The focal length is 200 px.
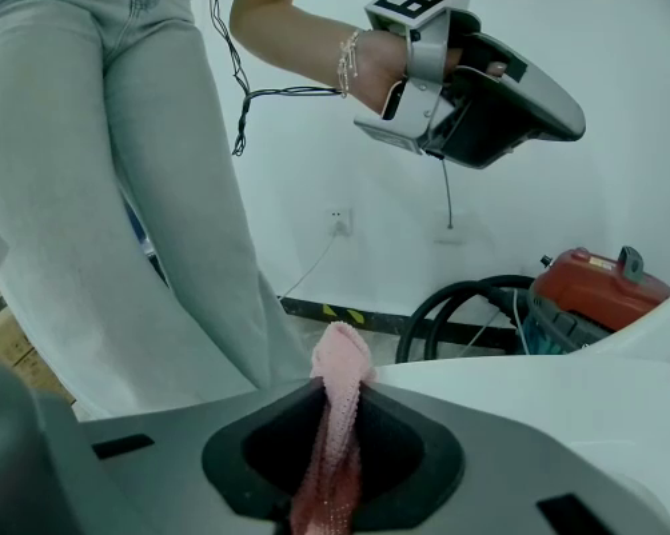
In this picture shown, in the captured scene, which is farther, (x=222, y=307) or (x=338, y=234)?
(x=338, y=234)

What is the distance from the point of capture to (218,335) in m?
0.289

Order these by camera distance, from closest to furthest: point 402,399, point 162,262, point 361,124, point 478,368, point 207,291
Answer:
1. point 402,399
2. point 478,368
3. point 361,124
4. point 162,262
5. point 207,291

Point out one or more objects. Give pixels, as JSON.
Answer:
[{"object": "pink cloth", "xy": [334, 472]}]

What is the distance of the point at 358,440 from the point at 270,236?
75.7 centimetres

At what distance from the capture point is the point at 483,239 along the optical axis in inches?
19.38

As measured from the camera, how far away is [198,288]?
0.858 ft

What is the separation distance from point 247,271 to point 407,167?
18.81 inches

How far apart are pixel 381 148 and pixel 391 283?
408 mm

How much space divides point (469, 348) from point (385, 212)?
0.511m

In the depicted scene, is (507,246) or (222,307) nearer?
(222,307)

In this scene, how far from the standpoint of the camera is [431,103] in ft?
0.403

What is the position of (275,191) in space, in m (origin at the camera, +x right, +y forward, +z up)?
(-0.208, 0.681, 0.269)

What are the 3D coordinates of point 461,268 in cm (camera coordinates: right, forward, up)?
(37.5, 54.5, 0.0)

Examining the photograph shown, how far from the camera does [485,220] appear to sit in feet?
1.556

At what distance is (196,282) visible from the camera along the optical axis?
0.259 metres

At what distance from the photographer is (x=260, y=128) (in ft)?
1.993

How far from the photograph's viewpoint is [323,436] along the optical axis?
85 mm
